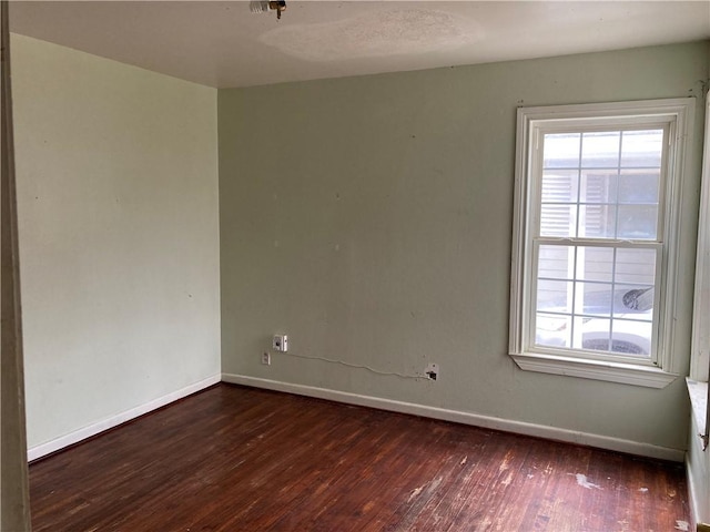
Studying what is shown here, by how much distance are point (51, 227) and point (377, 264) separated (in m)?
2.06

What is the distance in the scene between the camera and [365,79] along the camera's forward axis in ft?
12.9

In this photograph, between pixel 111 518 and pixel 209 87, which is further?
pixel 209 87

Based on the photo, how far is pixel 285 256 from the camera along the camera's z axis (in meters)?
4.35

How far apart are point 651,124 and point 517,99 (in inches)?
30.6

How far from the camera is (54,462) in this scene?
10.5 ft

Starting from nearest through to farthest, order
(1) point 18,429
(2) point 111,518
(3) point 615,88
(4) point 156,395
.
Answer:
(1) point 18,429 < (2) point 111,518 < (3) point 615,88 < (4) point 156,395

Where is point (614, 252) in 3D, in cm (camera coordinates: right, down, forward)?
(155, -8, 339)

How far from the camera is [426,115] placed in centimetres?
377

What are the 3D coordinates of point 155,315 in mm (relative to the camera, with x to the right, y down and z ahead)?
(-1415, 351, 4012)

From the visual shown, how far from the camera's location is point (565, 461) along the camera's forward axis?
3254 millimetres

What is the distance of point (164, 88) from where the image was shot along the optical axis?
3.97m

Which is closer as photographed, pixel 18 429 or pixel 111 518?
pixel 18 429

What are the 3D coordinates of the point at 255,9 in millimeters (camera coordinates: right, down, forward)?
(-456, -1179, 2592)

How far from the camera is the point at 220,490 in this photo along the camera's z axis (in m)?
2.89

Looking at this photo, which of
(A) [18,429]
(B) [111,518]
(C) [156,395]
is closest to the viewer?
(A) [18,429]

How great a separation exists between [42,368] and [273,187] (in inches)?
78.6

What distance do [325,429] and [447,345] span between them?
0.99 m

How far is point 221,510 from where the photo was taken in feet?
8.85

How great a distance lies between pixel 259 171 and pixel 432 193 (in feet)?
4.65

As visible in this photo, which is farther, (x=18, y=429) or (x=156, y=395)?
(x=156, y=395)

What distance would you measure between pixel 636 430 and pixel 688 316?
29.2 inches

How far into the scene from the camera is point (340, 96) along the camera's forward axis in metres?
4.03
